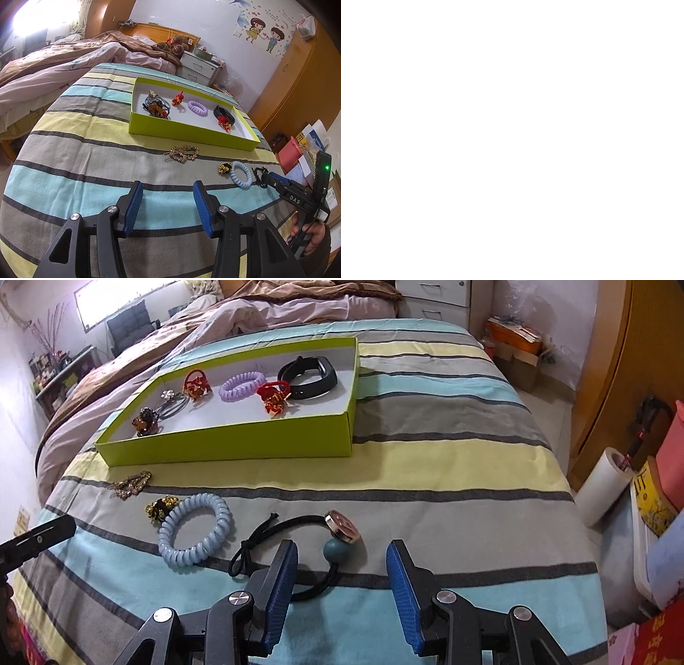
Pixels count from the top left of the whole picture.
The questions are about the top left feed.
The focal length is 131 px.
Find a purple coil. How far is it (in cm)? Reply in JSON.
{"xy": [197, 108], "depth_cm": 30.4}
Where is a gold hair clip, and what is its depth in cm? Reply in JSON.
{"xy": [182, 154], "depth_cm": 18.6}
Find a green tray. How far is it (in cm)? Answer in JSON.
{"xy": [187, 133], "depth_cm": 19.4}
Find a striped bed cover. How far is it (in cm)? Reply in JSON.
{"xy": [85, 150], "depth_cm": 13.4}
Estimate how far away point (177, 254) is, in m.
0.096
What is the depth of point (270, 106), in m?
0.852
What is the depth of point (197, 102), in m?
0.318
